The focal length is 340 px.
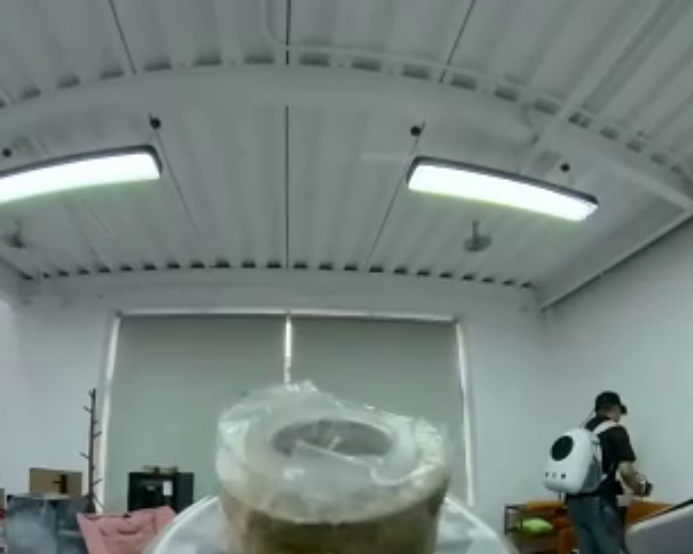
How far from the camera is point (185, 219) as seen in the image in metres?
2.632

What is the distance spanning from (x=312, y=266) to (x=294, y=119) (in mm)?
1643

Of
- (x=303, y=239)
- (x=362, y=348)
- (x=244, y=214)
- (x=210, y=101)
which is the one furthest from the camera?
(x=362, y=348)

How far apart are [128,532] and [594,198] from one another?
3.353 m

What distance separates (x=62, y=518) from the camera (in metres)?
1.699

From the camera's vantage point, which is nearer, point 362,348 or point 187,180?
point 187,180

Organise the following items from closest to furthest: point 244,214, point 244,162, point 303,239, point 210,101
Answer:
1. point 210,101
2. point 244,162
3. point 244,214
4. point 303,239

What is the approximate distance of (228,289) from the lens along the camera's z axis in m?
3.297

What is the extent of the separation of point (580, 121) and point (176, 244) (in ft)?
9.989

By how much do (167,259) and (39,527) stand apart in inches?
100.80

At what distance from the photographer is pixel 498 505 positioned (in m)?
2.631

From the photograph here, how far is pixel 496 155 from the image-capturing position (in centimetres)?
218.7

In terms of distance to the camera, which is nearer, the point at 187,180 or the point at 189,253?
the point at 187,180

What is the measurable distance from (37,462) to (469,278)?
4692mm

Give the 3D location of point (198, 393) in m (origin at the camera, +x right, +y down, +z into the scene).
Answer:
(-1.411, 1.044, 2.951)

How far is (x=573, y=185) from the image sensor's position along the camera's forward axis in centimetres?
233.8

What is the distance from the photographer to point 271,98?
163.5cm

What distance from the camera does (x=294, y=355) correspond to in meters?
3.265

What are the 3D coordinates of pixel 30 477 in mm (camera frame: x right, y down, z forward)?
(-2929, 1578, 2043)

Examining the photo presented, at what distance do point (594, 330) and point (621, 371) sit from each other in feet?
1.709

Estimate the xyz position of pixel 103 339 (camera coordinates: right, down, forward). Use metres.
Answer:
(-2.337, 0.459, 2.871)

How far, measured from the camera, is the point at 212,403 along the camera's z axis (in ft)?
9.603

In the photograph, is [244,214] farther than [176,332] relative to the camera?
No
